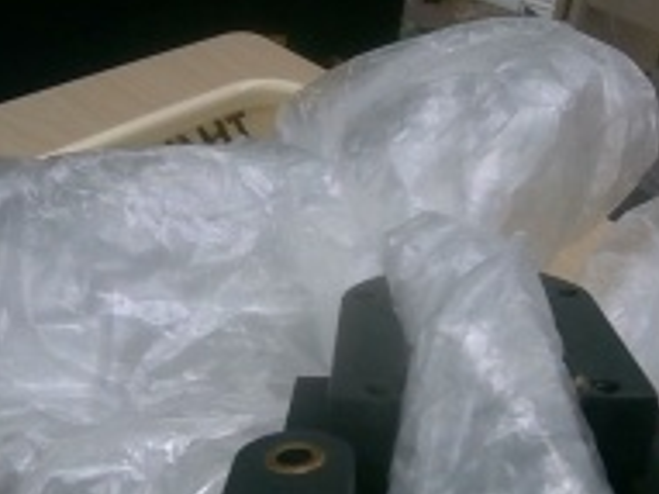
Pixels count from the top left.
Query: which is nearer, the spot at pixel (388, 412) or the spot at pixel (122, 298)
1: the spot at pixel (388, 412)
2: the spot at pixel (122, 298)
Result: 1
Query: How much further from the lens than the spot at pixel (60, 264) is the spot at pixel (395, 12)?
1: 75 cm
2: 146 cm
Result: 2
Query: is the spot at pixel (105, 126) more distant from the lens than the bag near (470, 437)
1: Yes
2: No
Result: 1
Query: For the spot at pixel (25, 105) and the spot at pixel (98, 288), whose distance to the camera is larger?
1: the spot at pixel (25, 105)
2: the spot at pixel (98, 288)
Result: 1
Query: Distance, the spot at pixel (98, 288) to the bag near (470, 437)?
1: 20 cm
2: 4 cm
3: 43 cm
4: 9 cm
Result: 4
